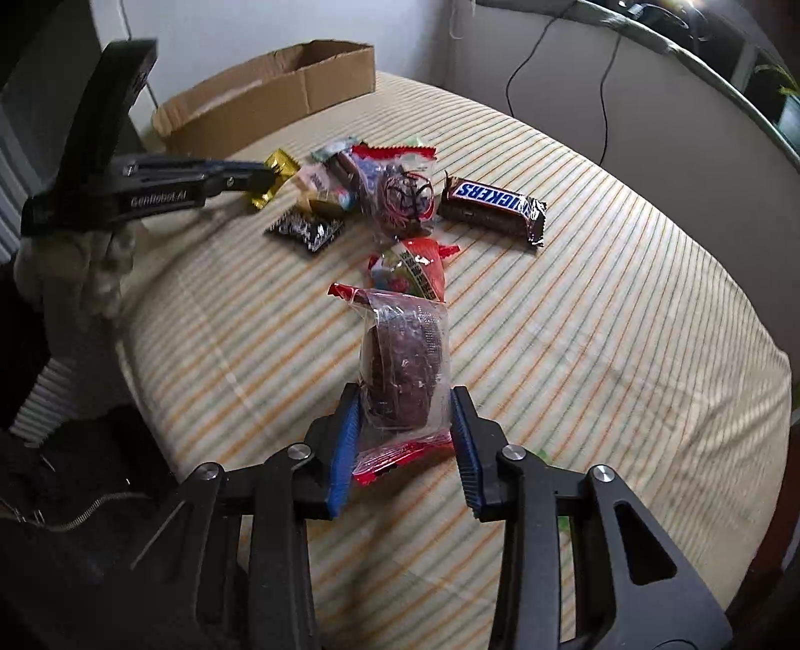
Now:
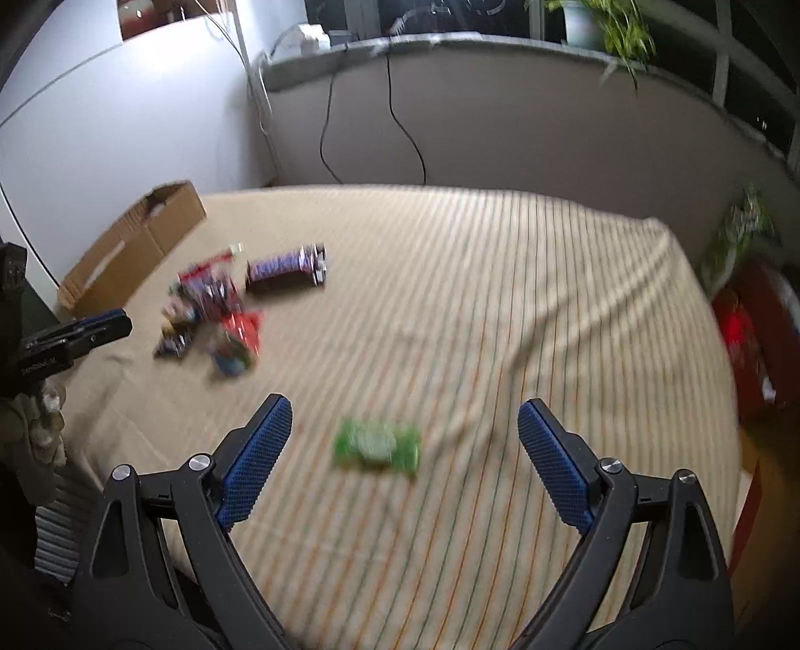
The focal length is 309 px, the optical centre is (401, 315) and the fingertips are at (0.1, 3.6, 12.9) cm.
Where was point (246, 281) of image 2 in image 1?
[442, 196]
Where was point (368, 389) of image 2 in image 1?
[567, 417]
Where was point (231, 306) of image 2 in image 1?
[422, 220]
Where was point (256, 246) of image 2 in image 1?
[448, 155]
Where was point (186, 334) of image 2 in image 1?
[330, 225]
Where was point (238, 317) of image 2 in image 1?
[426, 238]
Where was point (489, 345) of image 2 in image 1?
[671, 418]
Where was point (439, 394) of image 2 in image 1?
[623, 455]
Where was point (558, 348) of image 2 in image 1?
[707, 447]
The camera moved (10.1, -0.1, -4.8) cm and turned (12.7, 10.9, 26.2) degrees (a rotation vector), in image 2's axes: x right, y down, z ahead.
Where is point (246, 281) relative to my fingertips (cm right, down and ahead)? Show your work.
In image 1: (442, 196)
Lens distortion: too large to triangulate
Estimated depth ≈ 25.0 cm
Right of the camera ≈ -13.9 cm
Down from the camera ≈ -3.0 cm
From the fingertips = (right, down, depth) - fingertips = (-13.9, -3.0, 25.0) - (0.1, 3.6, 12.9) = (-14.0, -6.6, 12.1) cm
Would the fingertips close on that exact spot? no
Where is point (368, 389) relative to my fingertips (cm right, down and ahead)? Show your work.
In image 1: (567, 417)
Lens distortion: too large to triangulate
Estimated depth ≈ 18.9 cm
Right of the camera = (x - centre x) * depth / focal length = (368 - 401) * 18.9 / 309 = -2.0 cm
Down from the camera = (y - centre y) * depth / focal length = (389 - 315) * 18.9 / 309 = 4.5 cm
From the fingertips = (right, down, depth) - fingertips = (-2.0, 4.5, 18.9) - (0.1, 3.6, 12.9) = (-2.1, 0.9, 6.0) cm
Would the fingertips close on that exact spot? no
